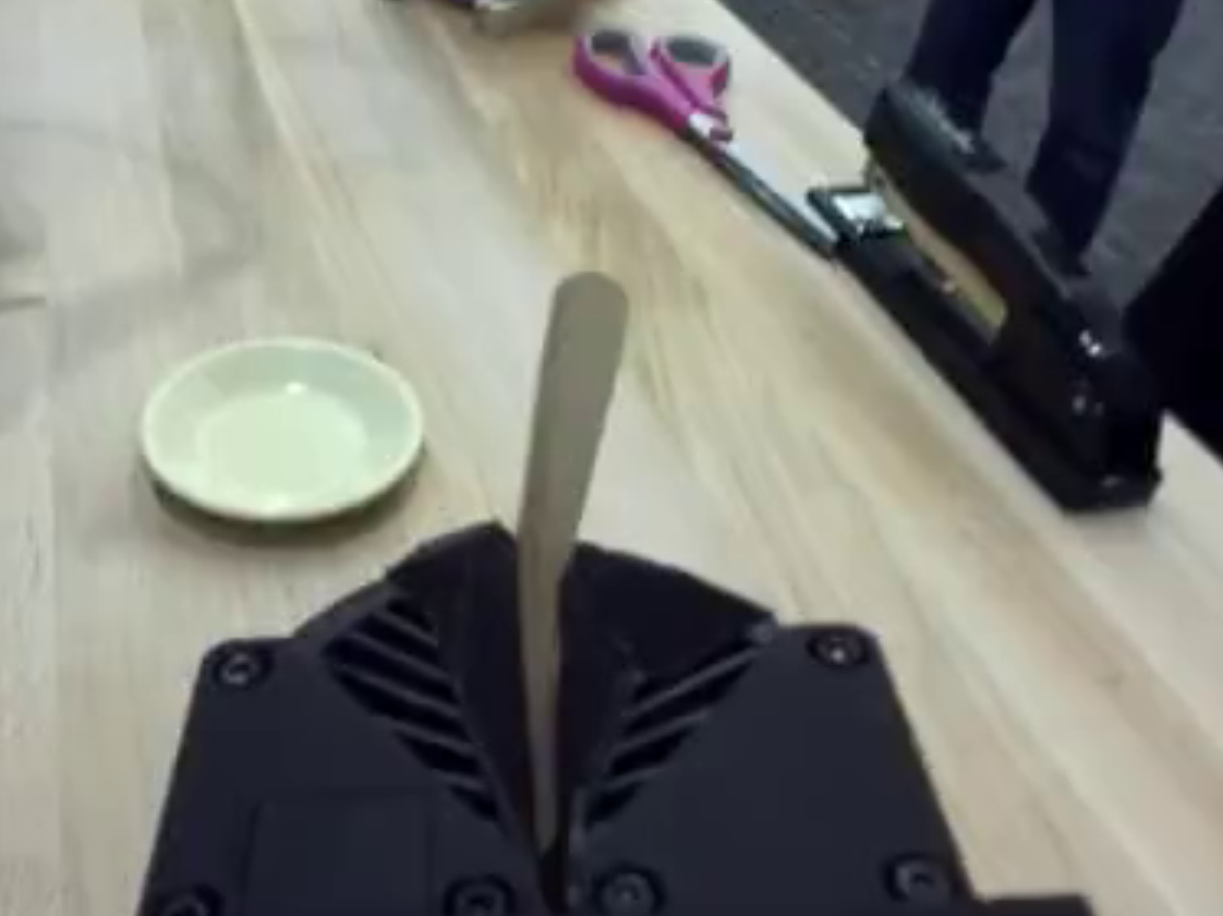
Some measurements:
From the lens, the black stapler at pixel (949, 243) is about 41.6 cm away.
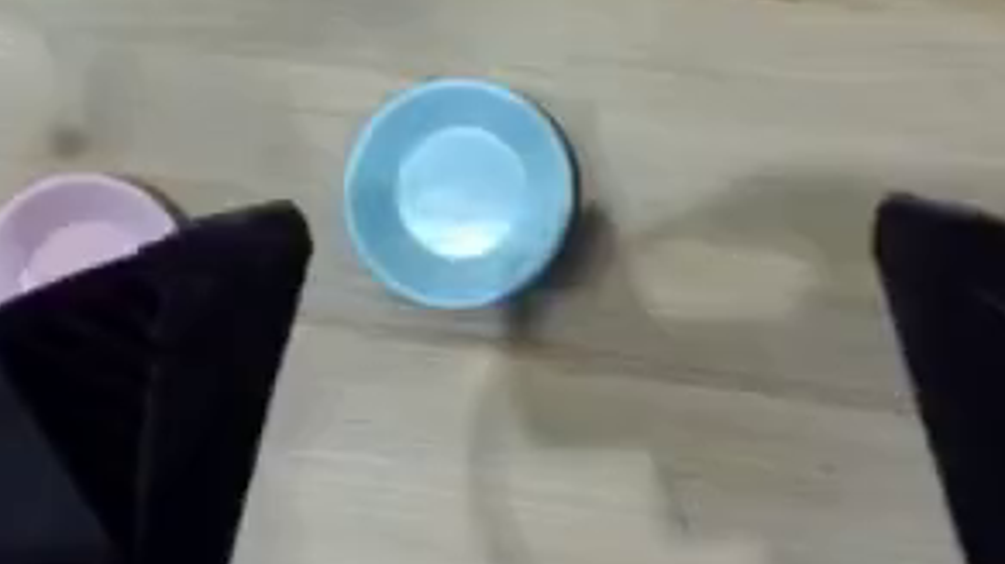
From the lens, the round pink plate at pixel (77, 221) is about 43.9 cm away.
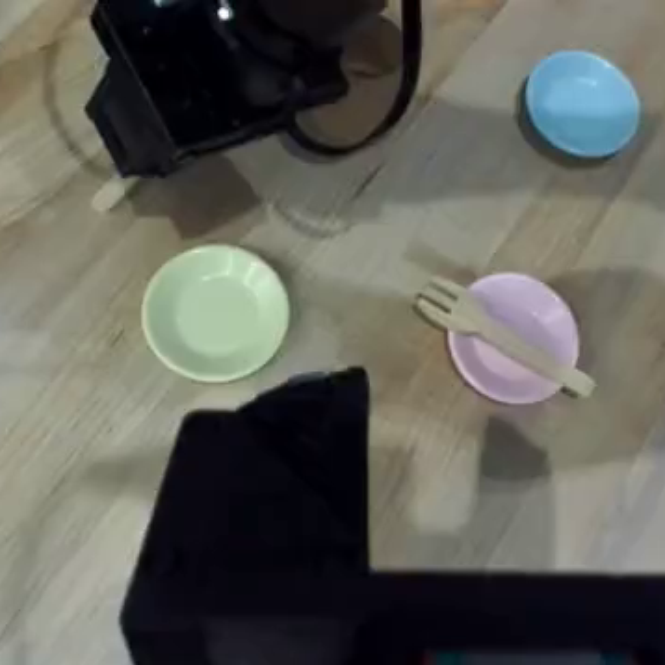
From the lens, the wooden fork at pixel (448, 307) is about 38.9 cm away.
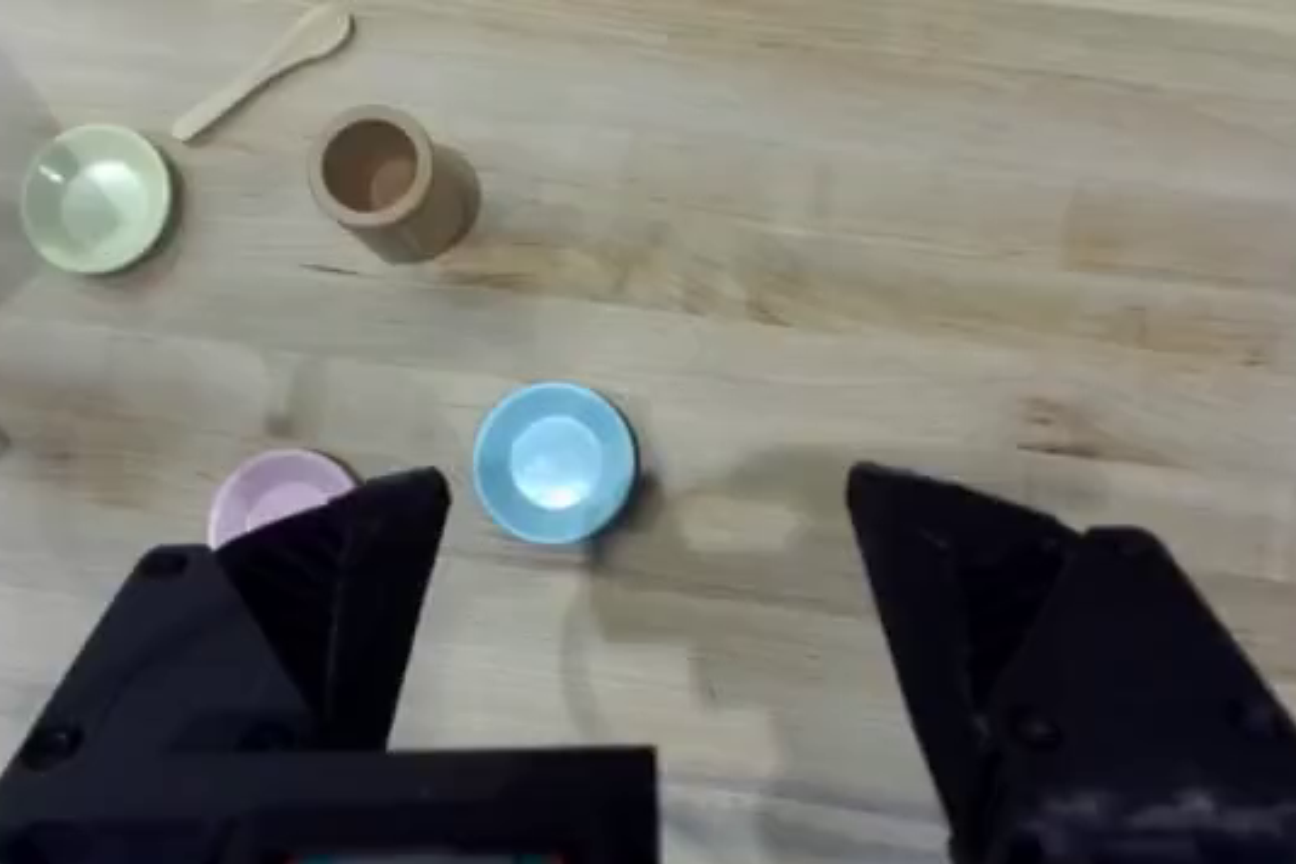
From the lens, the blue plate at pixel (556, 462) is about 43.2 cm away.
